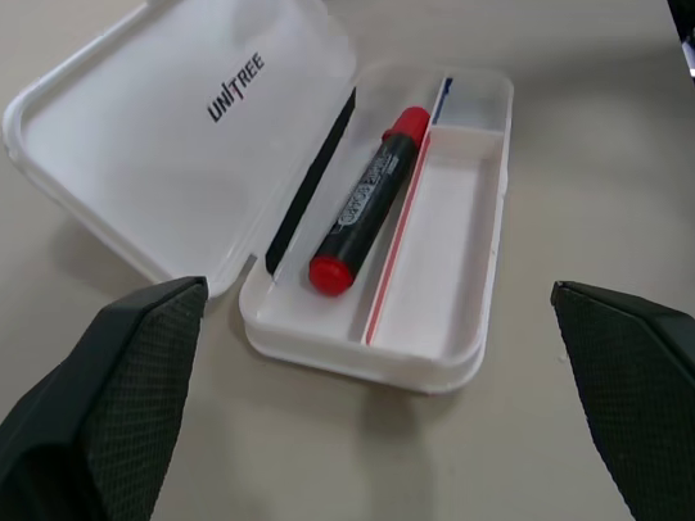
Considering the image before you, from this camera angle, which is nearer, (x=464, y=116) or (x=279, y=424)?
(x=279, y=424)

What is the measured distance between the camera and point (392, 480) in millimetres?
149

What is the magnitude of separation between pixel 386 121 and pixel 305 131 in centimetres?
4.7

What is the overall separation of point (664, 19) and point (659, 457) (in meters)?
0.396

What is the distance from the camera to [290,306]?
0.643ft

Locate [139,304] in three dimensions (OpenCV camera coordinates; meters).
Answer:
(-0.032, 0.007, 0.078)

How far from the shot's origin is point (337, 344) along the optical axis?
0.541ft

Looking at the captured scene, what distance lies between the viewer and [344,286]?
0.641 ft

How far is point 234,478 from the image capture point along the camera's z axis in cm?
15.2

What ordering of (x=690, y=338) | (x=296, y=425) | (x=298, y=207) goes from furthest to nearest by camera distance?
1. (x=298, y=207)
2. (x=296, y=425)
3. (x=690, y=338)

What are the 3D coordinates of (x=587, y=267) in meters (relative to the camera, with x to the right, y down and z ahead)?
(0.095, 0.003, 0.198)

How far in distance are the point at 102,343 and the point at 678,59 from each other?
37.4 cm

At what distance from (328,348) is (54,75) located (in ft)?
0.407

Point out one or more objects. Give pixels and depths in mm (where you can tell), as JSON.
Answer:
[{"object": "pencil case", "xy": [180, 146]}, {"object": "red marker", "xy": [371, 199], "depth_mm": 217}]

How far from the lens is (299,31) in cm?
27.3

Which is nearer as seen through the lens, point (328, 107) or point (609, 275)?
point (609, 275)

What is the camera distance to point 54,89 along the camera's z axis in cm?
15.9

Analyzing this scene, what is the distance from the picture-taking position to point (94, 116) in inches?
6.62
